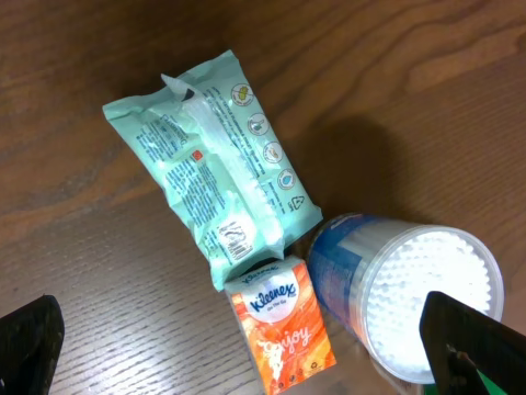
### If a card slides sideways across the lens and the orange Kleenex pack at (272,292) is still visible after the mint wipes pack at (193,127) is hidden, which side did the card come from, left or right?
Left.

### If the camera were centred on the orange Kleenex pack at (272,292) and should pan to centre the mint wipes pack at (193,127), which pan direction would be an error, right or left?
Right.

